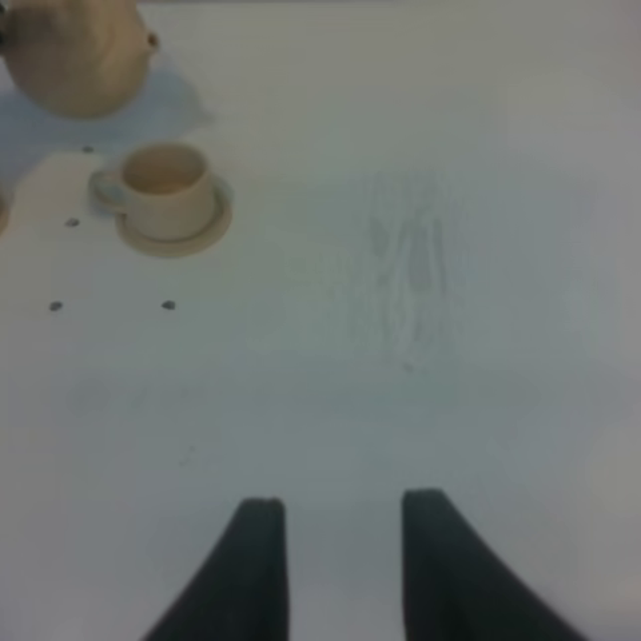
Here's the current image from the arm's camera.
Quick one: gripper-relative move to the teapot, all three components?
Left 130 mm, up 41 mm and forward 379 mm
What is the remaining forward travel for the fingers to reach the handle @ (x=103, y=186)?
409 mm
Looking down from my wrist, is the handle @ (x=103, y=186) off to my left?
Yes
